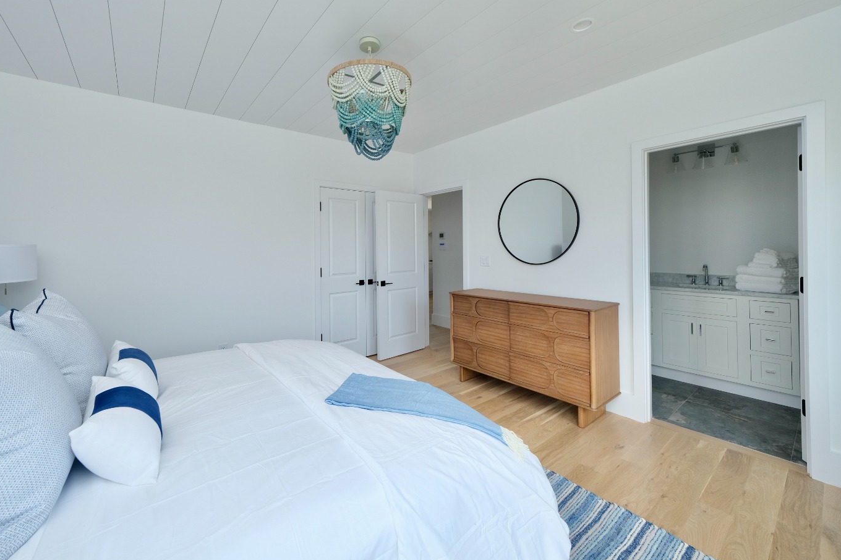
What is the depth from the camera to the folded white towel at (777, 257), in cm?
290.7
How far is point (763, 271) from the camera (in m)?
2.890
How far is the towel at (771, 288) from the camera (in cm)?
292.7
